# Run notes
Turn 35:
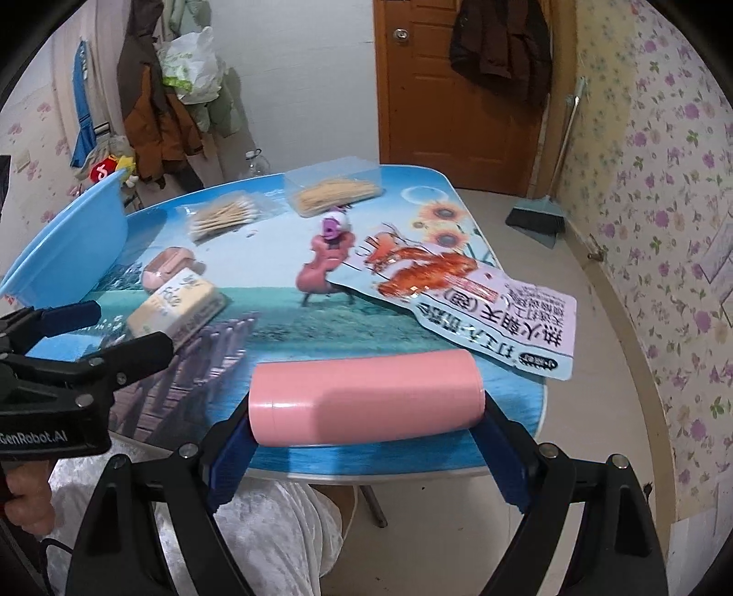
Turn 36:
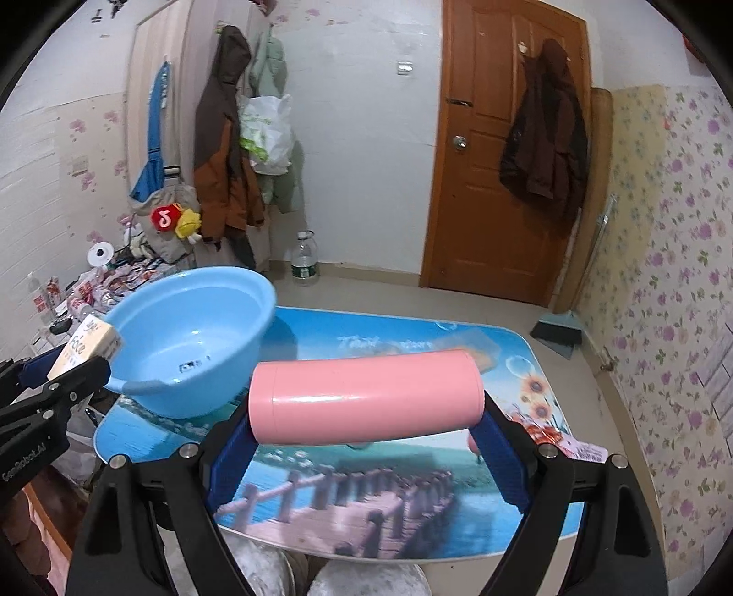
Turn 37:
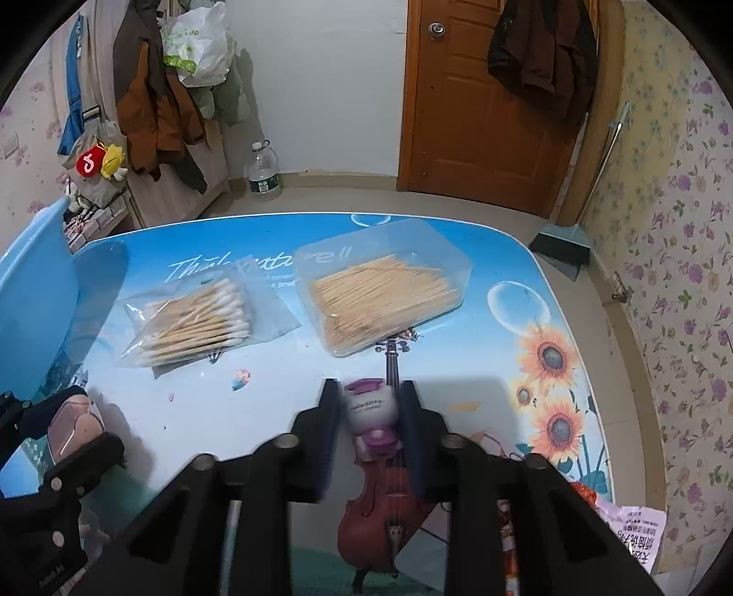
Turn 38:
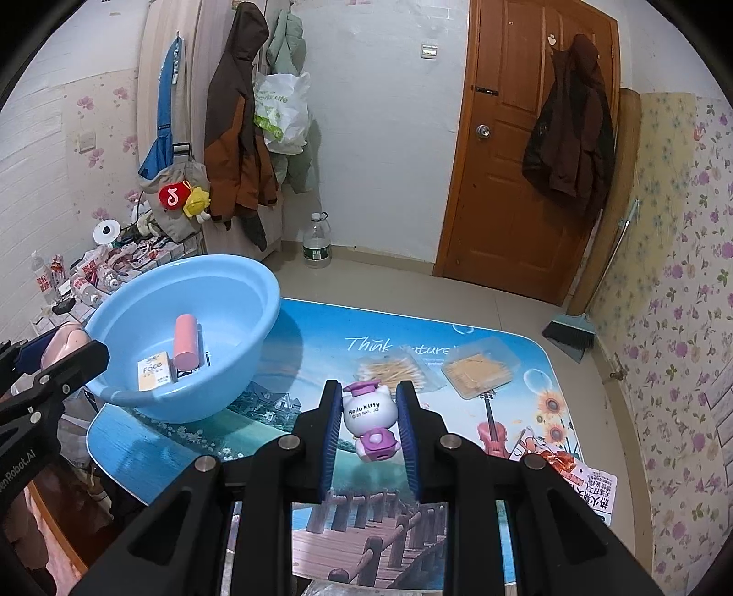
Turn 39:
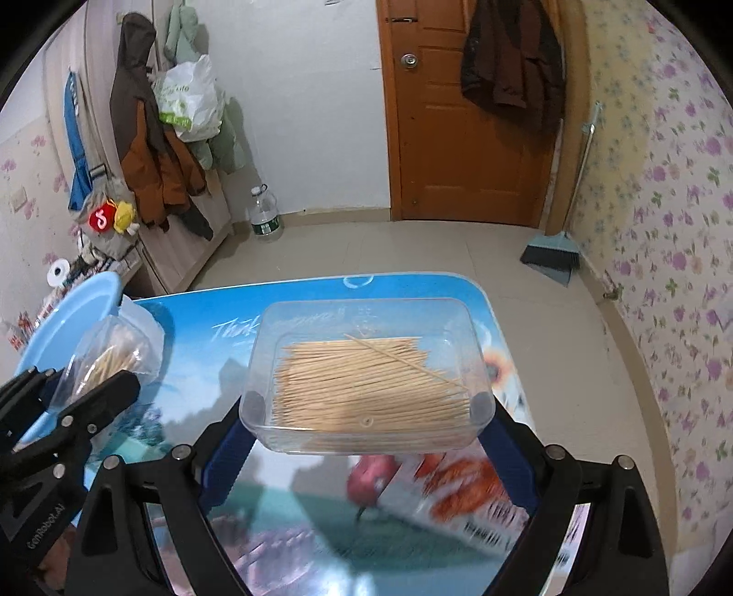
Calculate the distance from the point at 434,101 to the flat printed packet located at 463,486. ~1.438 m.
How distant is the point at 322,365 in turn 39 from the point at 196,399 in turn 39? ~0.189 m.
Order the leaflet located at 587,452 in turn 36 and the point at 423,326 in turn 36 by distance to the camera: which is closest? The leaflet located at 587,452 in turn 36.
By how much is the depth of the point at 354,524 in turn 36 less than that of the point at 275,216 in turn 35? 0.068 m.
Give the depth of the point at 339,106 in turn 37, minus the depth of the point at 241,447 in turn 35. 0.993 m.
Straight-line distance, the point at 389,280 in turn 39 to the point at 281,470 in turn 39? ~0.234 m.
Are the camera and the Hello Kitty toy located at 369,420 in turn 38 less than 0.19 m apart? Yes.
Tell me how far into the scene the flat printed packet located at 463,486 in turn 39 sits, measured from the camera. ~0.154 m.
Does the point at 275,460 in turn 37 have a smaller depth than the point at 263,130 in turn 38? Yes.
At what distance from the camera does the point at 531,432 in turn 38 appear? ~0.267 m.
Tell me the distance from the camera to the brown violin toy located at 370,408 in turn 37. ~0.111 m.
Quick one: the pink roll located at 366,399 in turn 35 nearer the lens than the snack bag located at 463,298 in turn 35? Yes.
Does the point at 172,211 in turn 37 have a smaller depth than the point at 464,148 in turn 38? Yes.
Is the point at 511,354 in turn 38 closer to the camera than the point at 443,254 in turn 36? Yes.
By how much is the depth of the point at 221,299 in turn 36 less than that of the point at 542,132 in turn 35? 0.692 m.
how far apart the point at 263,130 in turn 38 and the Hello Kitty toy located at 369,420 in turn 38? ~1.171 m.
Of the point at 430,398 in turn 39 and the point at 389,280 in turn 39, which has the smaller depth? The point at 430,398 in turn 39.
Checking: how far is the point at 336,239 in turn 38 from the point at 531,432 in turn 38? ~1.615 m.
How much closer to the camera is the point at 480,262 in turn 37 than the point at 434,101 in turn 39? 0.816 m.
